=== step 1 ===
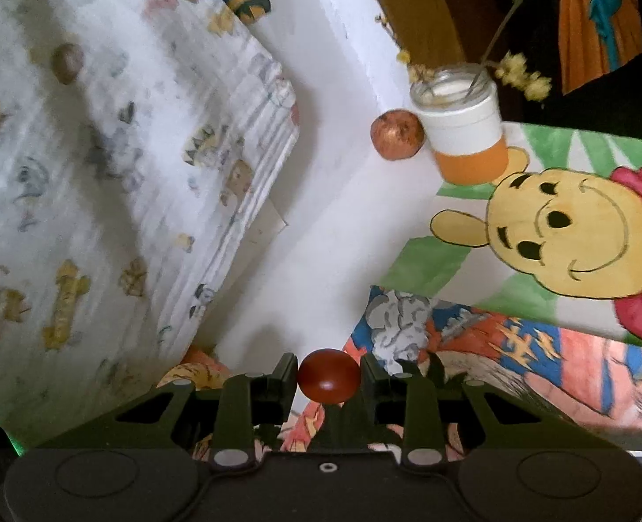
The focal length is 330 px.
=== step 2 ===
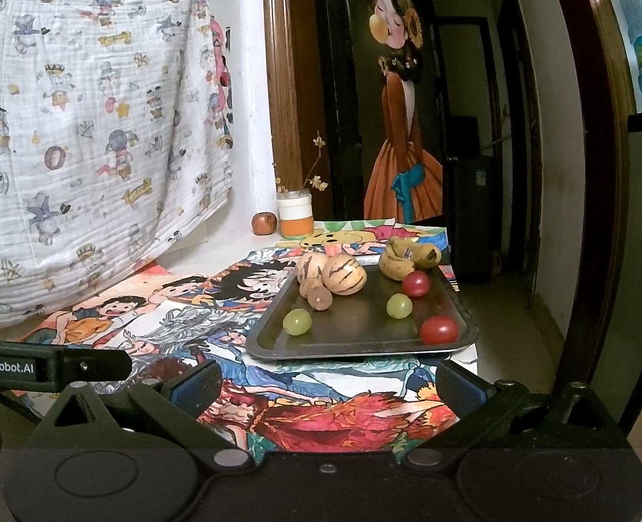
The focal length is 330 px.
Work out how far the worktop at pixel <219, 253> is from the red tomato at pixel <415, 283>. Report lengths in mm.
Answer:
~480mm
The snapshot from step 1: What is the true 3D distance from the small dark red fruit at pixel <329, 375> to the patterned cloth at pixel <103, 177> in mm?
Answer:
~230mm
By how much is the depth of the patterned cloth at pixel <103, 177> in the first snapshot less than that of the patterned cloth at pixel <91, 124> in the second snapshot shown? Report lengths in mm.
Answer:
173mm
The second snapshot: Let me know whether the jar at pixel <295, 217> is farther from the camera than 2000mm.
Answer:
no
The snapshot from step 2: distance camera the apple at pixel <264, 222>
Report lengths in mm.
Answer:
~845mm
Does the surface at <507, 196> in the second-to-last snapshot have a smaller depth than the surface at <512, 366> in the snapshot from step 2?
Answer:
yes
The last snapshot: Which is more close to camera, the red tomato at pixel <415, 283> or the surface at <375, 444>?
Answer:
the surface at <375, 444>
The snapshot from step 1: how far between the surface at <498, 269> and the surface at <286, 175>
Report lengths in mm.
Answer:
~242mm
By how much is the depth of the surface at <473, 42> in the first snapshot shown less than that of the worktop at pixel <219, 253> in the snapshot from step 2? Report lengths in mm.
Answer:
397mm
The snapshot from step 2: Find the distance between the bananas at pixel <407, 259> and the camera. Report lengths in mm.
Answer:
~419mm
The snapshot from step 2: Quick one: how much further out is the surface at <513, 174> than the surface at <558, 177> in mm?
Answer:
~994mm
